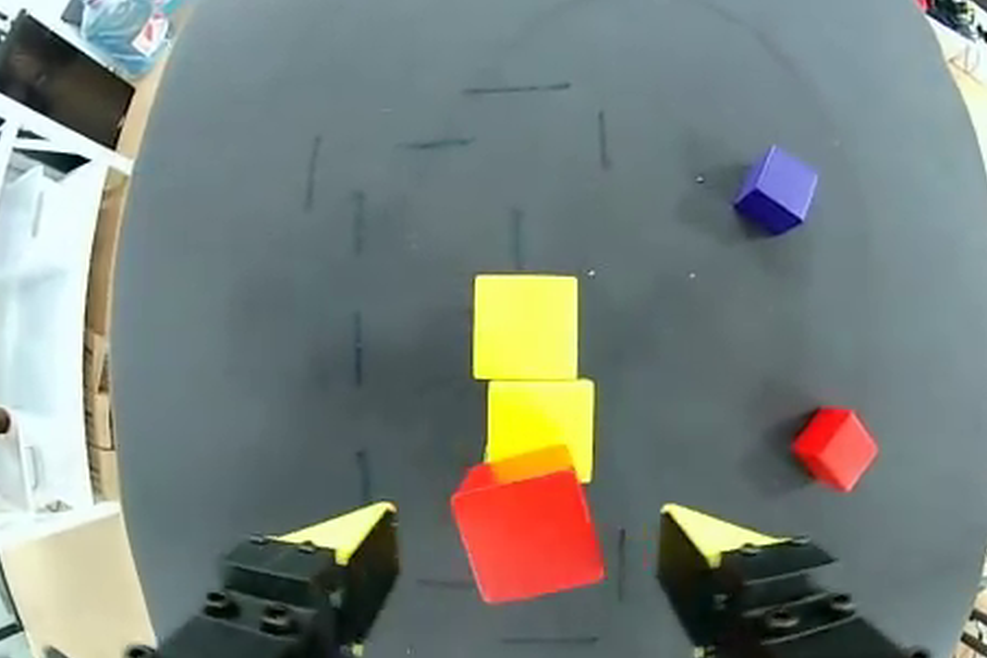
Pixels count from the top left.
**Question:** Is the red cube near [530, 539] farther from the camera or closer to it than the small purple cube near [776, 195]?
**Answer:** closer

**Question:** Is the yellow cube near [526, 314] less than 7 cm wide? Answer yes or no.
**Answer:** yes

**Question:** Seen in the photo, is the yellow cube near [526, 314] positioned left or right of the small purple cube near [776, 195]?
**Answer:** left

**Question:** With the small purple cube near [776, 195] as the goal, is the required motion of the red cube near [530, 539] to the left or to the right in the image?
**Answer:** right

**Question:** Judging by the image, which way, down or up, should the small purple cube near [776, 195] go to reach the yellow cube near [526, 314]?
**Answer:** down

